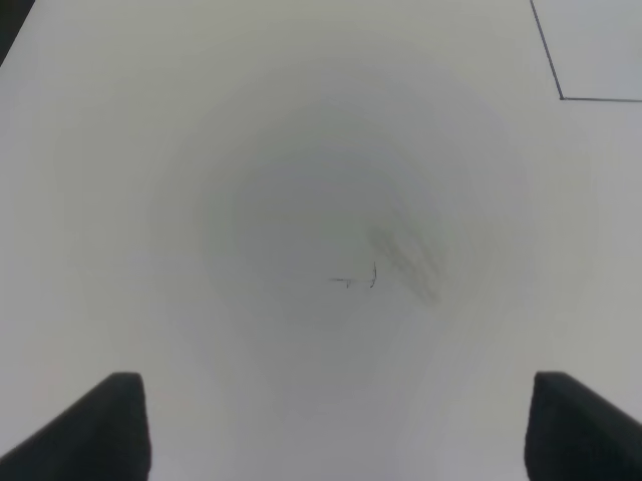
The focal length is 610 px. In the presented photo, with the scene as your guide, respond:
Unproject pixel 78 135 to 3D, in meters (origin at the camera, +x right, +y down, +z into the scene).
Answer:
(-0.178, -0.075, 0.454)

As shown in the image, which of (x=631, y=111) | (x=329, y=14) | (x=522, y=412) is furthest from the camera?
(x=329, y=14)

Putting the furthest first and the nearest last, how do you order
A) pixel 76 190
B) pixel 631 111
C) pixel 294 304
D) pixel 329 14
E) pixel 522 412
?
pixel 329 14 → pixel 631 111 → pixel 76 190 → pixel 294 304 → pixel 522 412

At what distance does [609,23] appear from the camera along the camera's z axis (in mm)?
534

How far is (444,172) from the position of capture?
44.1 centimetres

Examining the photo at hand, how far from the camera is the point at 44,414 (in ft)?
1.124

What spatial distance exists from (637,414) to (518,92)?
257 millimetres

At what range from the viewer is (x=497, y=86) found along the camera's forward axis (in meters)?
0.490

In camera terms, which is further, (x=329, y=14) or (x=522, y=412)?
(x=329, y=14)

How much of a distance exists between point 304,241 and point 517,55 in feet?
0.832

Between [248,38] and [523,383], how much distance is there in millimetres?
350

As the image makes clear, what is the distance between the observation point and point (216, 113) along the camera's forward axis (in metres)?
0.471

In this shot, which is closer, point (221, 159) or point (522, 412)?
point (522, 412)

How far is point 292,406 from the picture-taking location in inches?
13.62

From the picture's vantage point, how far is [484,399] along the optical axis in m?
0.349

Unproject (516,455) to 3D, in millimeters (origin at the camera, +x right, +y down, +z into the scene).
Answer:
(105, 118, 331)

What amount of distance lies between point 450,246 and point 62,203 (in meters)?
0.265

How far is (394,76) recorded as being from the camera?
49.6 centimetres

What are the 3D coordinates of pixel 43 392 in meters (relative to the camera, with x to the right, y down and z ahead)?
(-0.156, 0.088, 0.349)

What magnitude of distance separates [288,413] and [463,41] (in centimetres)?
34.7

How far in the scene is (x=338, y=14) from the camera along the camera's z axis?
539 millimetres

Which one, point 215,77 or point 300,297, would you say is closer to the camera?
point 300,297

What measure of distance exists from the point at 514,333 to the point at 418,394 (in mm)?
72
